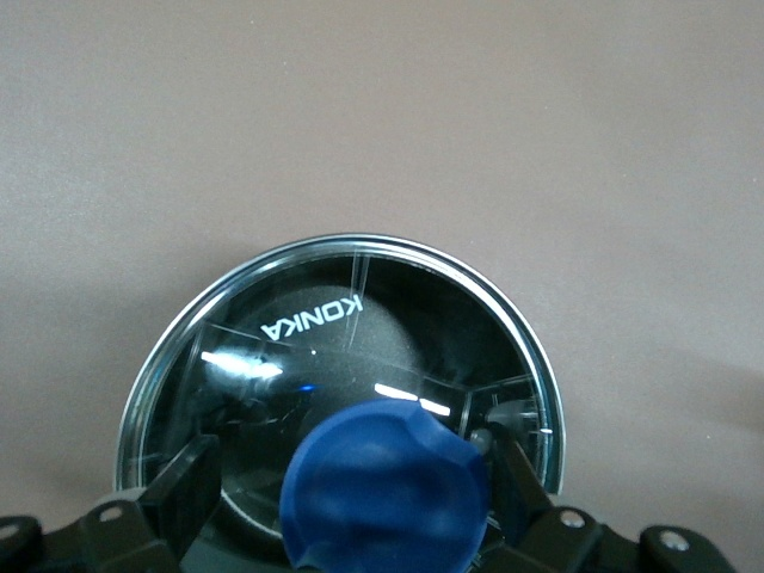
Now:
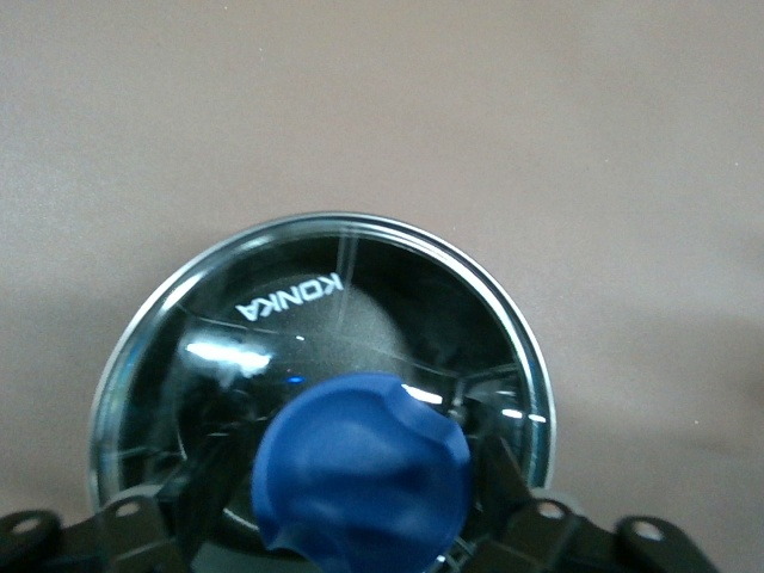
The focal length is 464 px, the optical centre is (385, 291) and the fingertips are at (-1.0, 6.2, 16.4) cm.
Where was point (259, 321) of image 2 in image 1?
[281, 339]
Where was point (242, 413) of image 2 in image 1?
[259, 419]
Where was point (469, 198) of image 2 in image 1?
[487, 212]
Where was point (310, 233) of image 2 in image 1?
[332, 253]
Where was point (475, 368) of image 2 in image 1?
[484, 381]
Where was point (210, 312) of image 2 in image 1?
[232, 322]
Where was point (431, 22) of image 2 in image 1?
[452, 35]
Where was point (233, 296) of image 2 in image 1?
[254, 307]
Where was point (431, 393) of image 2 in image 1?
[440, 405]
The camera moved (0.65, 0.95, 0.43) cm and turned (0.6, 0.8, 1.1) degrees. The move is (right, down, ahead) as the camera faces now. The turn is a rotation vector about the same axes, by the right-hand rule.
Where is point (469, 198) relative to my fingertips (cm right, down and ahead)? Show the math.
Same point in image 1: (487, 212)
Lens distortion: small
Corrected for the turn = (487, 212) rotated by (-0.6, -0.8, -1.1) degrees = (479, 215)
Parallax in y = 215 − 198 = 17 px
Pixels from centre = 215 − 291 = -76 px
Depth = (focal length × move down − pixels from centre × move ahead) ÷ parallax = (464 × 0.95 − (-76) × 0.43) ÷ 17 = (440.8 − (-32.68)) ÷ 17 = 473.48 ÷ 17 = 27.9 cm
Right of the camera = (x − centre x) × depth ÷ focal length = (469 − 385) × 27.9 ÷ 464 = 5.1 cm
Down from the camera = (y − centre y) × depth ÷ focal length = (198 − 291) × 27.9 ÷ 464 = -5.6 cm
From the fingertips = (right, down, depth) − fingertips = (5.1, -5.6, 27.9) − (-1.0, 6.2, 16.4) = (6.1, -11.8, 11.5) cm
Between the fingers? no
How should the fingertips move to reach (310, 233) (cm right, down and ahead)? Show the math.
Same point in image 1: (332, 253)
Lens distortion: small
Corrected for the turn = (332, 253) rotated by (-0.6, -0.8, -1.1) degrees = (325, 259)
Parallax in y = 259 − 233 = 26 px
Pixels from centre = 259 − 291 = -32 px
Depth = (focal length × move down − pixels from centre × move ahead) ÷ parallax = (464 × 0.95 − (-32) × 0.43) ÷ 26 = (440.8 − (-13.76)) ÷ 26 = 454.56 ÷ 26 = 17.5 cm
Right of the camera = (x − centre x) × depth ÷ focal length = (310 − 385) × 17.5 ÷ 464 = -2.8 cm
Down from the camera = (y − centre y) × depth ÷ focal length = (233 − 291) × 17.5 ÷ 464 = -2.2 cm
From the fingertips = (right, down, depth) − fingertips = (-2.8, -2.2, 17.5) − (-1.0, 6.2, 16.4) = (-1.8, -8.4, 1.1) cm
Between the fingers? no
